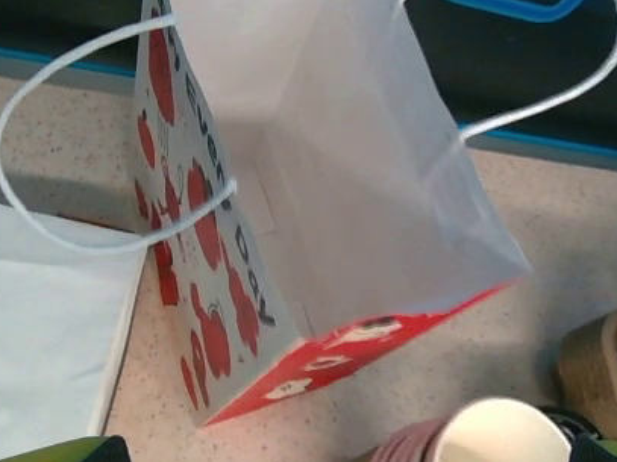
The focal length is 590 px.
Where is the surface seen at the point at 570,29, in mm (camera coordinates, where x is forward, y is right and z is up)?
(528, 239, 184)

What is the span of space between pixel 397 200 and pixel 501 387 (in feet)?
0.887

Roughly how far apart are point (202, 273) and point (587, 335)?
0.329m

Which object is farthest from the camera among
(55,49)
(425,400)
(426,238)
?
(55,49)

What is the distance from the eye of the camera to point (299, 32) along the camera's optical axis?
0.372 meters

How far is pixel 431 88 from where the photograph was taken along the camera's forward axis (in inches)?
10.75

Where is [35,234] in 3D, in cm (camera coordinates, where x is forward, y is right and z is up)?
(39.7, -17.9, -0.2)

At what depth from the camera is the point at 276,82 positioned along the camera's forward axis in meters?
0.426

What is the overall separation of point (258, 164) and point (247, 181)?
0.018m

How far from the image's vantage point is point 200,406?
0.403 meters

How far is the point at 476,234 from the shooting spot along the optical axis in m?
0.259

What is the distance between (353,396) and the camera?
1.556ft

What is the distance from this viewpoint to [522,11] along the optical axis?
0.509 m

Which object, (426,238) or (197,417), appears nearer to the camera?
(426,238)

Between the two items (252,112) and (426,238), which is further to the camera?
(252,112)

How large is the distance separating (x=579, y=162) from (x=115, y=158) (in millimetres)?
511

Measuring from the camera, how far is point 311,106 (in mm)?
400

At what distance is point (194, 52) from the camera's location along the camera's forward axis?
36.7 centimetres

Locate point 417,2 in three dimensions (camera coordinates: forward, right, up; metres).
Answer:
(0.497, 0.092, 0.192)

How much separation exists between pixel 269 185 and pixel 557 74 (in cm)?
31.6

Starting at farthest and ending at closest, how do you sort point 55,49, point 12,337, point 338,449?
point 55,49 > point 338,449 > point 12,337

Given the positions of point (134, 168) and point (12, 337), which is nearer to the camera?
point (12, 337)

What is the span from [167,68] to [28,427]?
226mm
